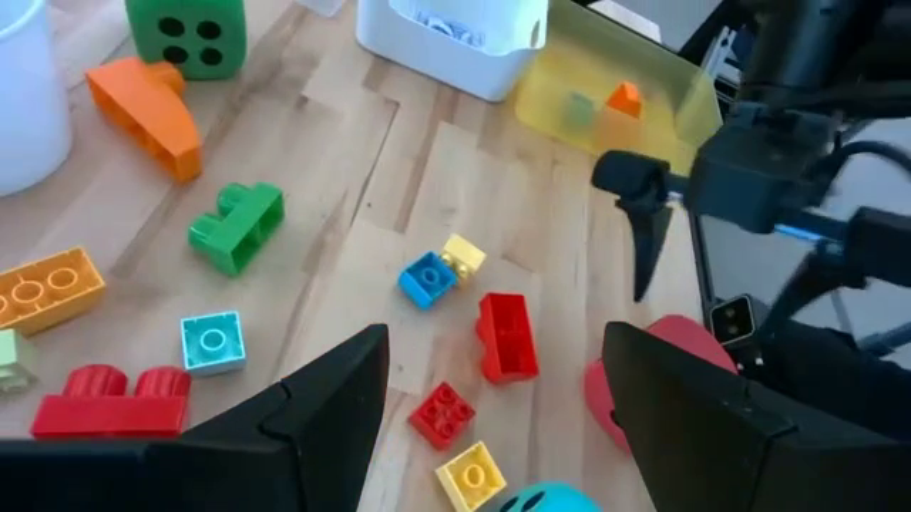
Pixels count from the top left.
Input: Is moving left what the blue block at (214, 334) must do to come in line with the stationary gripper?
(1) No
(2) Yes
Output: (1)
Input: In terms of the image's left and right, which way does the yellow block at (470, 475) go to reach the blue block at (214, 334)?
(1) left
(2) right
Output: (1)
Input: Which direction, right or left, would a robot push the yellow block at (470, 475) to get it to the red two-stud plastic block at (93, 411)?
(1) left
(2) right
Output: (1)
